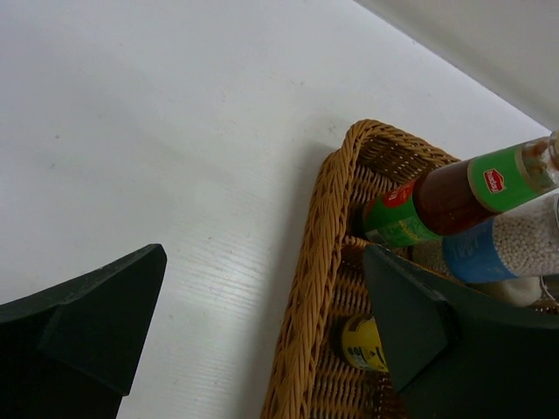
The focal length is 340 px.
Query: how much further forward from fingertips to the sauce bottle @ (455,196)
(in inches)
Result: 3.0 inches.
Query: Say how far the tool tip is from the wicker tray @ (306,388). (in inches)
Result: 4.9 inches.
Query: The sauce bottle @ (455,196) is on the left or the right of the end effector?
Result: Right.
